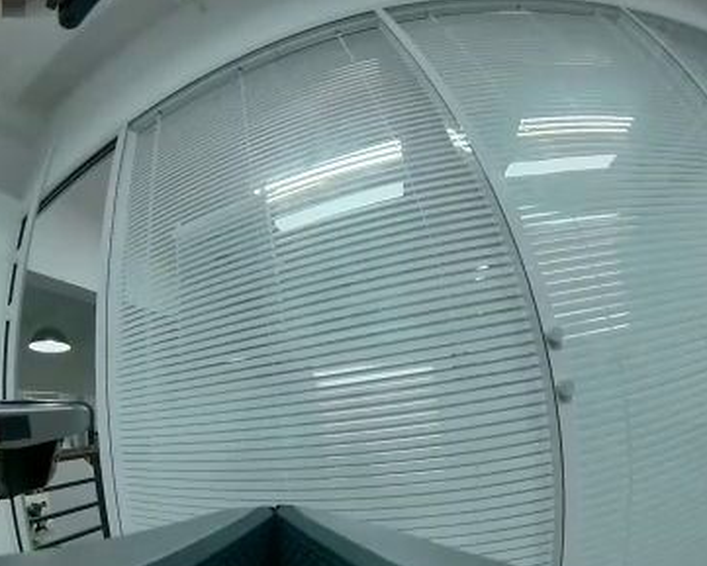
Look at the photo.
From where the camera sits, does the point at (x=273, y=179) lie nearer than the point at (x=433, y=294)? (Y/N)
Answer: N.
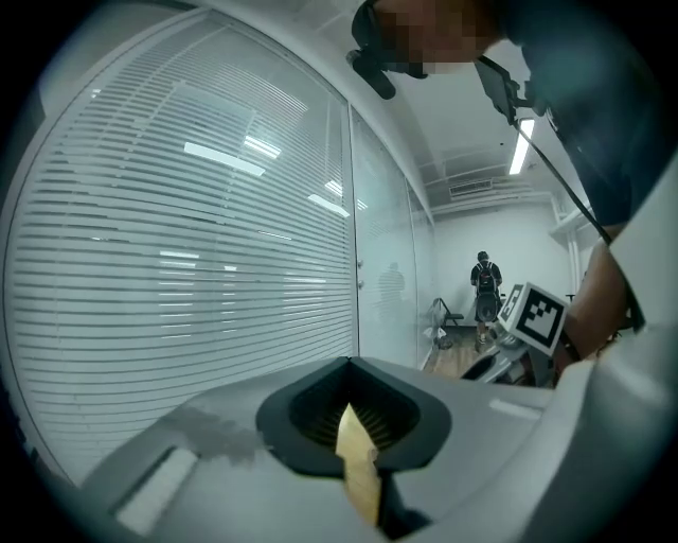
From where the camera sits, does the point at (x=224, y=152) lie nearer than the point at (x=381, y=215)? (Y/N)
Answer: Y.
